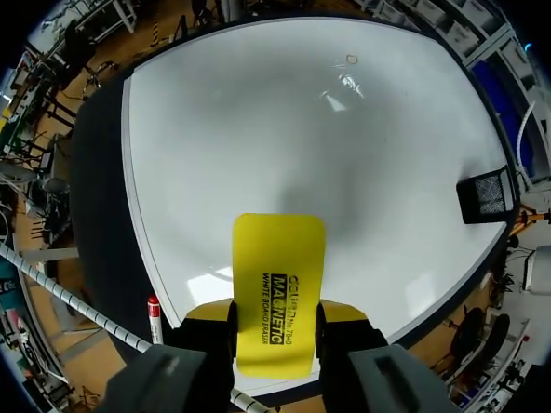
how far apart the spot at pixel <219, 156> and the spot at pixel <191, 77>
I need it in m.
Answer:
Approximately 0.152 meters
How far from the camera would you say the spot at pixel <191, 77> is? I need it in m.
Answer:
Approximately 0.229 meters
For my depth test, please say which of the spot at pixel <158, 265> and the spot at pixel <246, 368> is the farther object.
Answer:
The spot at pixel <158, 265>
Compare the spot at pixel <356, 146> with the spot at pixel <265, 324>: which one is closer to the camera?
Answer:
The spot at pixel <265, 324>
Who's farther from the camera here, the spot at pixel <219, 156> or the spot at pixel <295, 230>?
Answer:
The spot at pixel <219, 156>
For the log: distance between the spot at pixel <265, 324> and the spot at pixel <356, 146>? I need it in m.
Answer:
Approximately 0.218 meters
